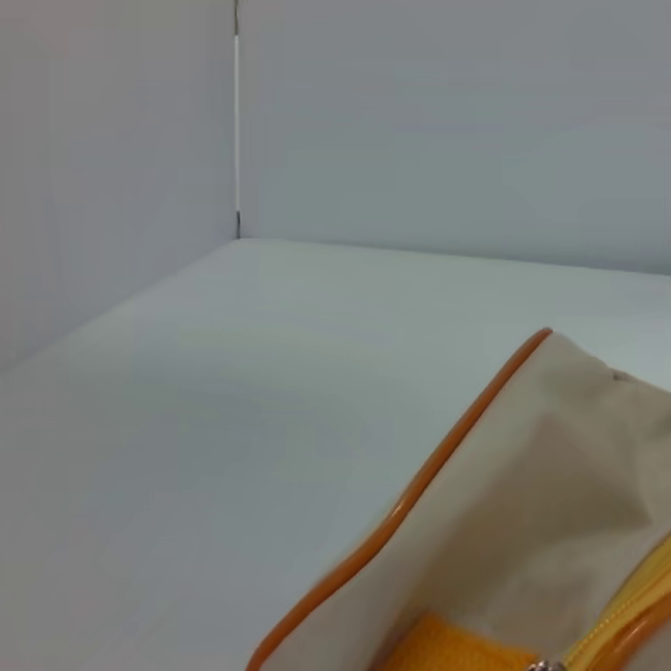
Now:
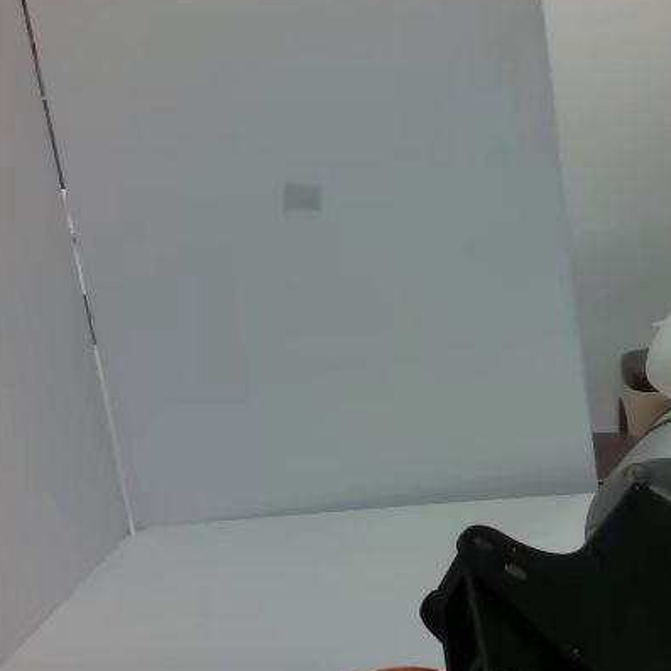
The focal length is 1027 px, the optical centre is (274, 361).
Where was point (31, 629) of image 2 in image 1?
[130, 294]
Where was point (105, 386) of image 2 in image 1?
[238, 82]
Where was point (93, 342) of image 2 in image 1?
[235, 32]
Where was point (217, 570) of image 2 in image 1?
[316, 281]
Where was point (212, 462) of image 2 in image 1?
[330, 181]
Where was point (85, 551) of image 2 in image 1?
[191, 240]
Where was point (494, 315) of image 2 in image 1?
[666, 71]
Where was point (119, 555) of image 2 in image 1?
[222, 253]
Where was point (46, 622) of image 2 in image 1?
[145, 292]
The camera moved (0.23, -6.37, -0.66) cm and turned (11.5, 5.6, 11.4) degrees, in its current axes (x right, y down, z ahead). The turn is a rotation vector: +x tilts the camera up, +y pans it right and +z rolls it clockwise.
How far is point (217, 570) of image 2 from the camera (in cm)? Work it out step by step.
In image 1: (316, 281)
Lens distortion: small
Corrected for the turn = (316, 281) rotated by (-11.5, -5.6, -11.4) degrees = (220, 490)
Shift in y = 490 - 570 = -80 px
Pixels from centre = 490 - 361 = 129 px
Depth = (focal length · move down - pixels from centre · move ahead) / shift = (1027 · (-6.37) - 129 · (-0.66)) / (-80) = (-6541.99 - (-85.14)) / (-80) = -6456.85 / (-80) = 80.7 cm
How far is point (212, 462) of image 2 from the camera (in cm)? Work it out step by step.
In image 1: (330, 181)
Lens distortion: small
Corrected for the turn = (330, 181) rotated by (-11.5, -5.6, -11.4) degrees = (214, 390)
Shift in y = 390 - 462 = -72 px
Pixels from centre = 390 - 361 = 29 px
Depth = (focal length · move down - pixels from centre · move ahead) / shift = (1027 · (-6.37) - 29 · (-0.66)) / (-72) = (-6541.99 - (-19.14)) / (-72) = -6522.85 / (-72) = 90.6 cm
